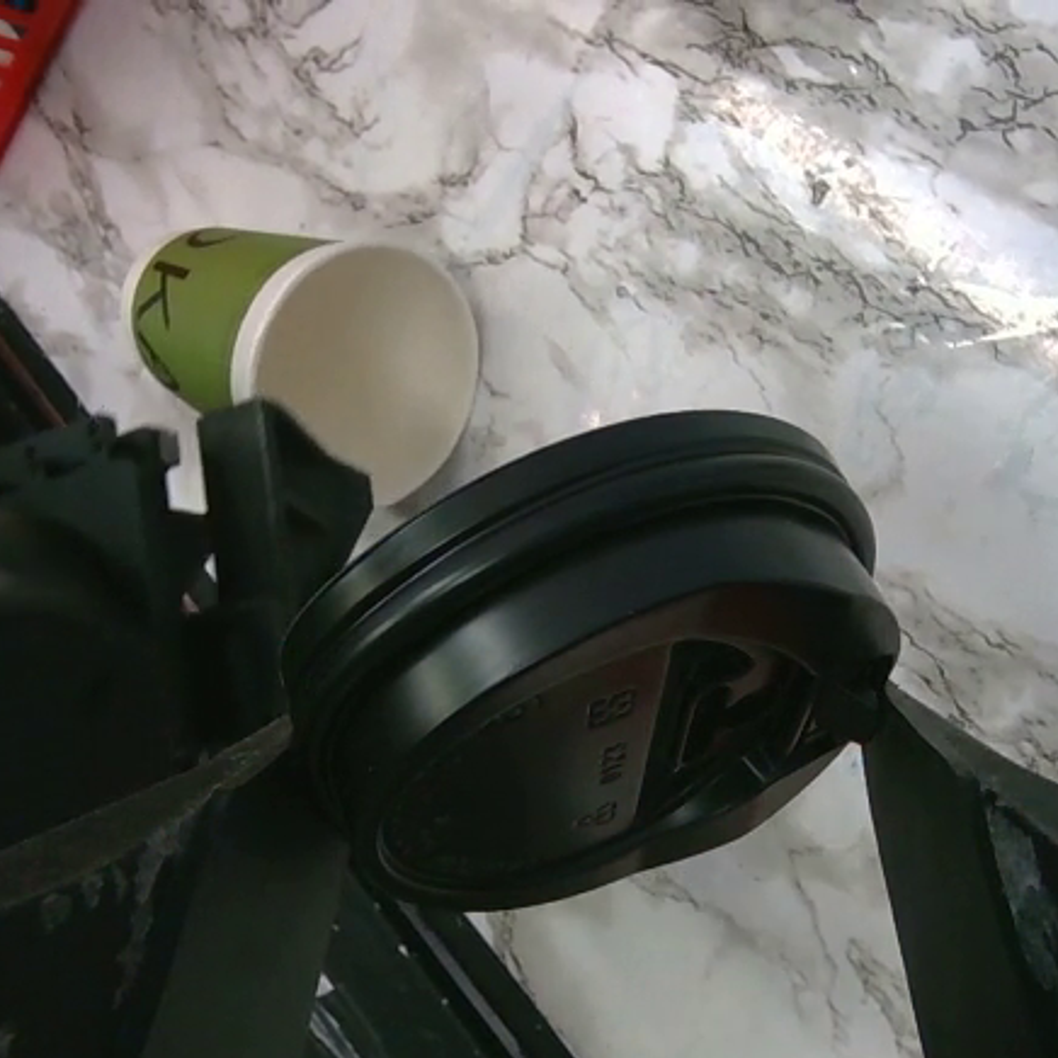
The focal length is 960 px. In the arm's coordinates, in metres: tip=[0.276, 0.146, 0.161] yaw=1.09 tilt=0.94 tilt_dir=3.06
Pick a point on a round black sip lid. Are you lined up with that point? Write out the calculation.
Round black sip lid: pixel (600, 661)
Spot straight below the gripper: (613, 713)
Gap right in the picture ≈ 0.023 m
Gap up in the picture ≈ 0.013 m
Picture right, in the arm's axes = (cos(yaw), sin(yaw)) = (cos(1.09), sin(1.09)) = (0.462, 0.887)
Picture up, in the arm's axes = (-sin(yaw), cos(yaw)) = (-0.887, 0.462)
Move = gap right · picture right + gap up · picture up = 0.023 · (0.462, 0.887) + 0.013 · (-0.887, 0.462) = (-0.001, 0.026) m
New position = tip + move = (0.276, 0.146) + (-0.001, 0.026) = (0.275, 0.172) m
Length of the move = √((-0.001)² + 0.026²) = 0.026 m
Lined up (within 0.02 m)? 0.026 ≥ 0.02, so no
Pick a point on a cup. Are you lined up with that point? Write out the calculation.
Cup: pixel (350, 333)
Spot straight below the gripper: (613, 713)
Gap right in the picture ≈ -0.154 m
Gap up in the picture ≈ 0.097 m
Picture right, in the arm's axes = (cos(yaw), sin(yaw)) = (cos(1.09), sin(1.09)) = (0.462, 0.887)
Picture up, in the arm's axes = (-sin(yaw), cos(yaw)) = (-0.887, 0.462)
Move = gap right · picture right + gap up · picture up = -0.154 · (0.462, 0.887) + 0.097 · (-0.887, 0.462) = (-0.157, -0.092) m
New position = tip + move = (0.276, 0.146) + (-0.157, -0.092) = (0.119, 0.054) m
Length of the move = √((-0.157)² + (-0.092)²) = 0.182 m
Lined up (within 0.02 m)? 0.182 ≥ 0.02, so no
